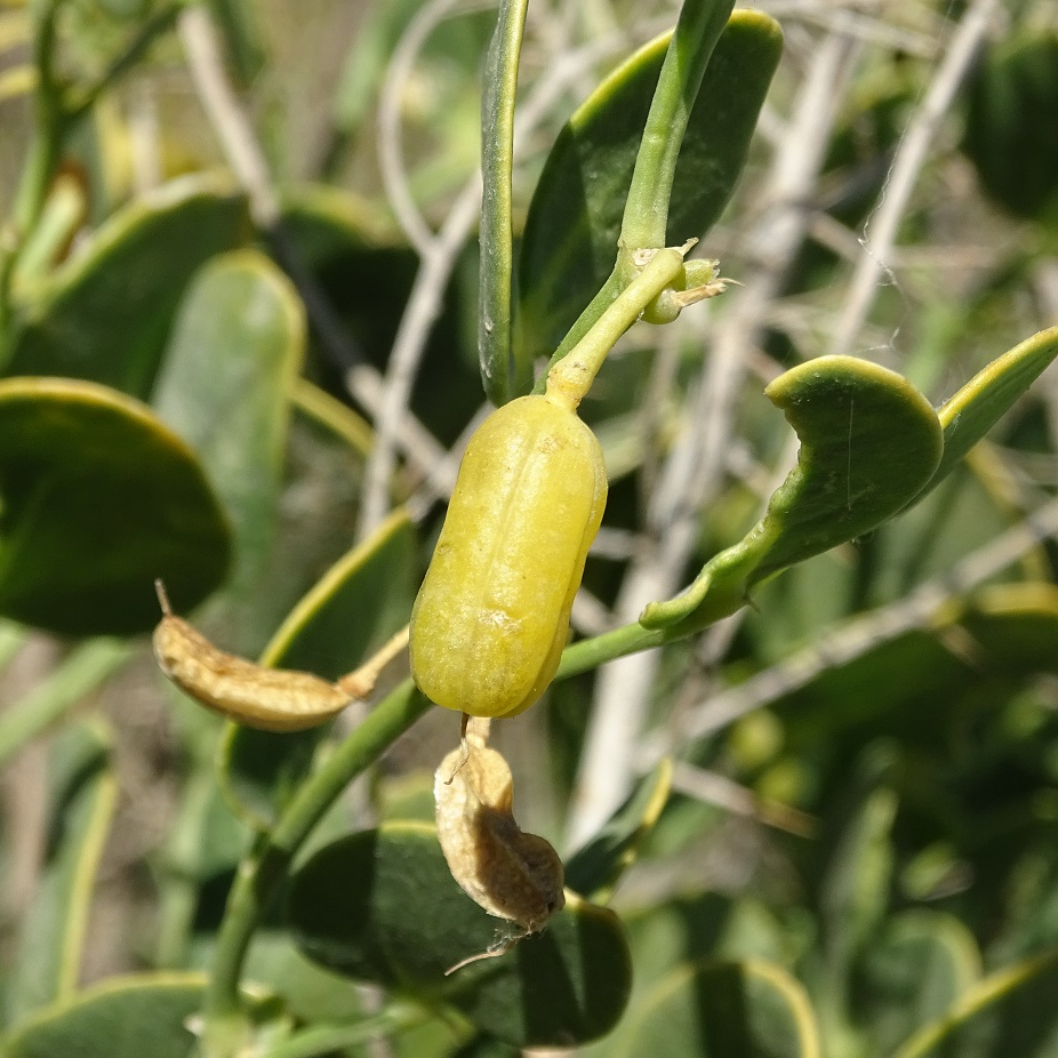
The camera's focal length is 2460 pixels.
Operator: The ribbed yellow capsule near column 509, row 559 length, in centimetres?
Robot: about 2.0 cm
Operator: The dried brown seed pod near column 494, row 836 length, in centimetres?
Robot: about 1.5 cm
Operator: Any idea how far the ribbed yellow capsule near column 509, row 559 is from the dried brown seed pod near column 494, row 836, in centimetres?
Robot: about 2.4 cm
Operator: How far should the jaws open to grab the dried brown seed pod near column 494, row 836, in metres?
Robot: about 0.005 m
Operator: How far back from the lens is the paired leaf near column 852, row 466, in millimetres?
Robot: about 161 mm
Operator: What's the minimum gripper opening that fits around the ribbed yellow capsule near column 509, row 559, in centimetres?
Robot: about 0.9 cm
